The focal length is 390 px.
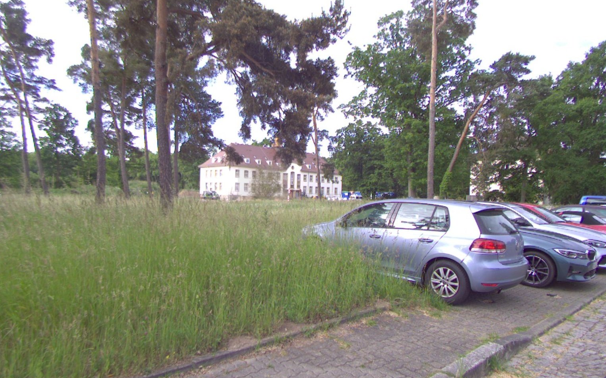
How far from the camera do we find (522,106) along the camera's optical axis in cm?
5026

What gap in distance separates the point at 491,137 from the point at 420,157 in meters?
9.25

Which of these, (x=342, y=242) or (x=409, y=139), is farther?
(x=409, y=139)

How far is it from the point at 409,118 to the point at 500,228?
48.5 metres

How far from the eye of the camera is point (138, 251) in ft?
14.2

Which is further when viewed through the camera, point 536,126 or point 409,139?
point 536,126

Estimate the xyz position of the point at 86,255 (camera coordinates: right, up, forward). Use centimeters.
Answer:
(-184, -54, 325)

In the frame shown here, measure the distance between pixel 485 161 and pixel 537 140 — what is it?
63.4 feet

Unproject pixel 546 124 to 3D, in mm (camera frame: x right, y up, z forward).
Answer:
(41417, 10659, 70317)

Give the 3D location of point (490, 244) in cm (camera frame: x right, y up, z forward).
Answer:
(260, -75, 566)

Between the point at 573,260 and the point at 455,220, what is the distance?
108 inches

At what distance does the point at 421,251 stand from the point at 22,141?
47.1 metres

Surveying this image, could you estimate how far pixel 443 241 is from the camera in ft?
19.2

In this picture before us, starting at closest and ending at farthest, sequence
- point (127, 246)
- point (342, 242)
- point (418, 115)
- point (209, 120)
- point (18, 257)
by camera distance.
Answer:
point (18, 257) → point (127, 246) → point (342, 242) → point (209, 120) → point (418, 115)

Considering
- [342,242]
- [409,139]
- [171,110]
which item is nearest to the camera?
[342,242]

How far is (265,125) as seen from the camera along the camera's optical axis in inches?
536

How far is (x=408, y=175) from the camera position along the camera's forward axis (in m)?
56.3

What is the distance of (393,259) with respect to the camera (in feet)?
21.1

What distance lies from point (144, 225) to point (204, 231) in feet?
3.61

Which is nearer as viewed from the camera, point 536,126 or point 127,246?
point 127,246

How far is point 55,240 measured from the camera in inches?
144

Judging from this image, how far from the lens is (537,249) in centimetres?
737

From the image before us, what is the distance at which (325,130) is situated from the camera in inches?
2566
